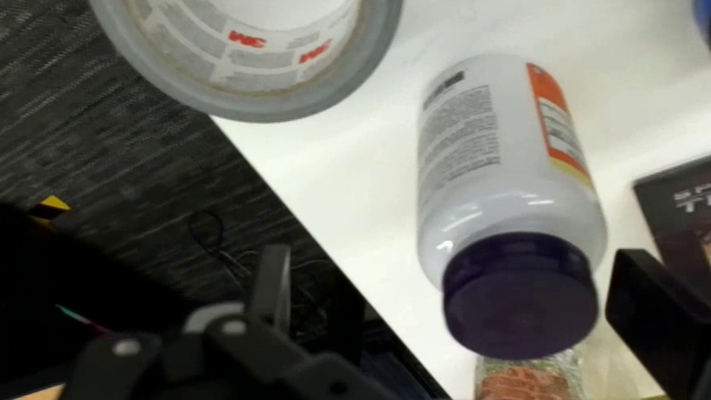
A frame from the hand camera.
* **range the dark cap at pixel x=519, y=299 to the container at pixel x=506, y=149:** 4.7cm
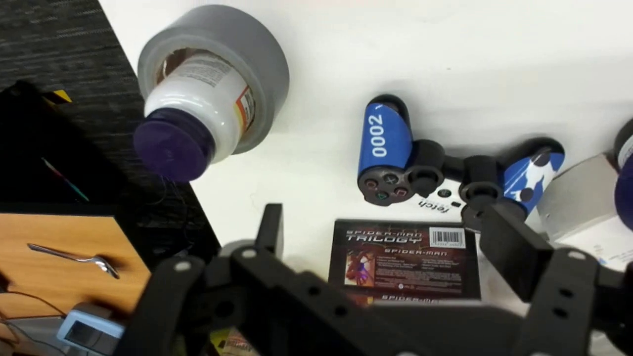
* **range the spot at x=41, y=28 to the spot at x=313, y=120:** 135.4cm
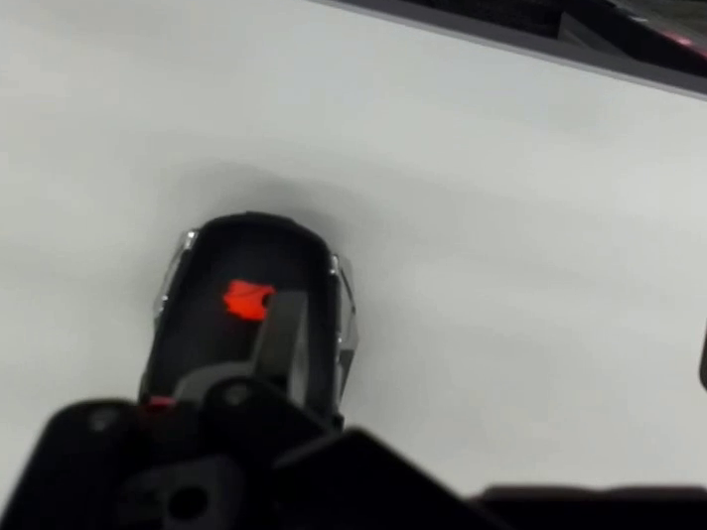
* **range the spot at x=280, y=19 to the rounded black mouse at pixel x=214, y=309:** 8.0cm
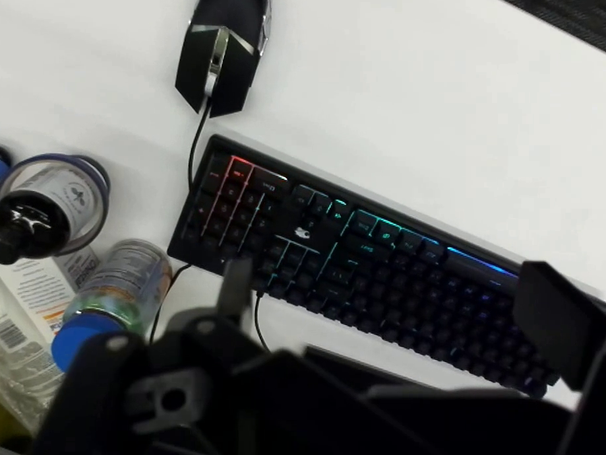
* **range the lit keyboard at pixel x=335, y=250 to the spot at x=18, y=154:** 31.9cm
